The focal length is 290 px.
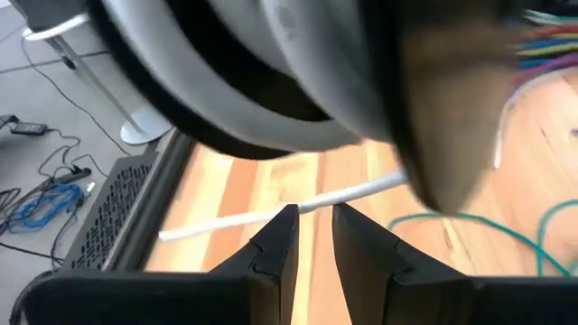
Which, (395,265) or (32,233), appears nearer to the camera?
(395,265)

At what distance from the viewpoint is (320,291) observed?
0.194 meters

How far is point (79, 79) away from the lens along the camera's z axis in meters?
2.397

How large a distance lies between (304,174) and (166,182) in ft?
0.432

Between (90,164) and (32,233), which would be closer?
(32,233)

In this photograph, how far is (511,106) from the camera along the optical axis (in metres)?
0.251

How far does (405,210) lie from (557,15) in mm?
263

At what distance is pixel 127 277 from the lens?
0.034 m

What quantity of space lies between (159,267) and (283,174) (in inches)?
5.03

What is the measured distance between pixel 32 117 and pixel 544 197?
2892mm

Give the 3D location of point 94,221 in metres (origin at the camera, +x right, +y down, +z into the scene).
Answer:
(-0.367, 0.105, 0.540)

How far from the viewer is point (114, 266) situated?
0.225 meters

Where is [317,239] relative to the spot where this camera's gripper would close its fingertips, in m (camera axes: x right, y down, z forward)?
(0.009, 0.036, 0.108)

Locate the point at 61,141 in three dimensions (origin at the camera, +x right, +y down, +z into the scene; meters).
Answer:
(-1.475, -0.155, 1.858)

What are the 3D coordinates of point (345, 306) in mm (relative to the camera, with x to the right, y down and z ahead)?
(34, 89, 184)

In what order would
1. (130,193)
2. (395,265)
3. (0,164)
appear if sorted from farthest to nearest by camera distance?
(0,164)
(130,193)
(395,265)

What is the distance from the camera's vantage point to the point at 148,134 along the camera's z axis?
5.405 ft

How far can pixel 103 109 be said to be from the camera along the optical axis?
198.5cm

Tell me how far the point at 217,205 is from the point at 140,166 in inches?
16.88

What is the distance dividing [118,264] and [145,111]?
180.4 centimetres

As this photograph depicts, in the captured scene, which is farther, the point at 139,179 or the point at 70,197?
the point at 70,197

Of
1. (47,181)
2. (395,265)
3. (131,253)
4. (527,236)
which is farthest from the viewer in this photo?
(47,181)

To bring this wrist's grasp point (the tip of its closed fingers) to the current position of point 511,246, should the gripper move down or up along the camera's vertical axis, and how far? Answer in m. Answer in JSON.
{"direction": "down", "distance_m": 0.032}

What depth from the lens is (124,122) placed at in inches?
71.76

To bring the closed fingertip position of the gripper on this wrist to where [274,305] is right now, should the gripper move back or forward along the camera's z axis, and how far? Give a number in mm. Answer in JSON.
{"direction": "back", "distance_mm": 61}

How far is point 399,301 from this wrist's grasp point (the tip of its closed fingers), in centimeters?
5.5

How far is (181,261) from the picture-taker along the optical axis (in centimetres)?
23.4
